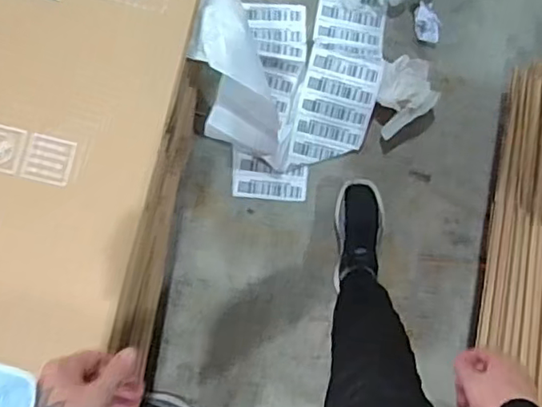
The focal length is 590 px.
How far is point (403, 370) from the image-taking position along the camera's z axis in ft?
2.683

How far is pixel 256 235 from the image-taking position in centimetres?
128.5

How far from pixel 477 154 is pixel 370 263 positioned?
412 mm

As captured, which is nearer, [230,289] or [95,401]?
[95,401]

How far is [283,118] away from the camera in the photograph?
1.259 metres

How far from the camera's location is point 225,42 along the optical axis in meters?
0.955

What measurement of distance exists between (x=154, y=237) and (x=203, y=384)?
36.5cm

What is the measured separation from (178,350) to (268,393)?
8.35 inches

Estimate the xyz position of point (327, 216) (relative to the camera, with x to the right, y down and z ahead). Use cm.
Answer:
(12.3, 2.8, 128.7)

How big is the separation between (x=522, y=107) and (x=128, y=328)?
2.857ft

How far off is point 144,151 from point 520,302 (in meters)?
0.737

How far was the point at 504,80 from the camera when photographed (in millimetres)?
1307

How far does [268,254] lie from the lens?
1.291 m

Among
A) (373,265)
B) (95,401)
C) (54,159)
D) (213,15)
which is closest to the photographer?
(95,401)

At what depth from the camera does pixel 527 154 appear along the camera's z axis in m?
1.140

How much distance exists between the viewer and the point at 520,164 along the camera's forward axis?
1.156 meters

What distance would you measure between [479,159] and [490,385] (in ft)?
2.766

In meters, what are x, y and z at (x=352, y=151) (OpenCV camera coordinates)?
(0.178, -0.113, 1.273)

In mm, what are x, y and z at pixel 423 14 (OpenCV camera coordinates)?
(344, -426, 1294)

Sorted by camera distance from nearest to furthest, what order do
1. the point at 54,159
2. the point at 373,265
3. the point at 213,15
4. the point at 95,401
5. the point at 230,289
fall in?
the point at 95,401, the point at 54,159, the point at 213,15, the point at 373,265, the point at 230,289

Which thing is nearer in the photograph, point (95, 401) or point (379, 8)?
point (95, 401)

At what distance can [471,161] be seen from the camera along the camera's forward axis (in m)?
1.363
